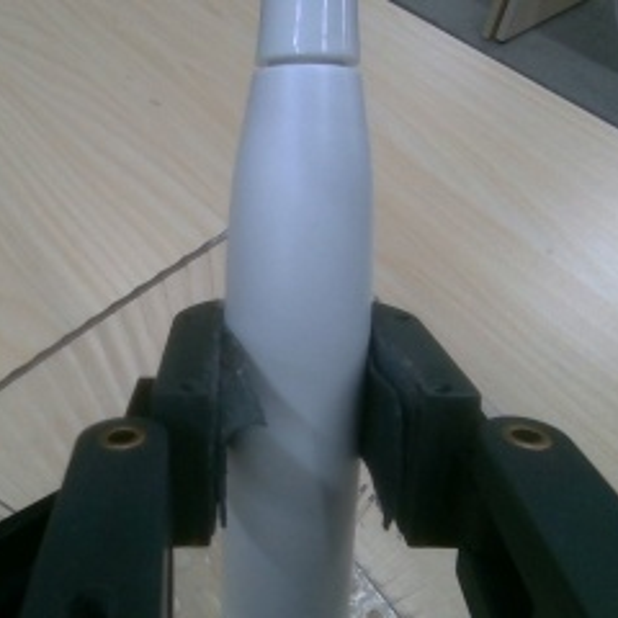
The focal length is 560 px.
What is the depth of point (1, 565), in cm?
6.3
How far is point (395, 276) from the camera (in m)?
0.269
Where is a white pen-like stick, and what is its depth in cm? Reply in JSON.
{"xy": [297, 299], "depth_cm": 8.5}
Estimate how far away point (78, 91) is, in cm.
35.0
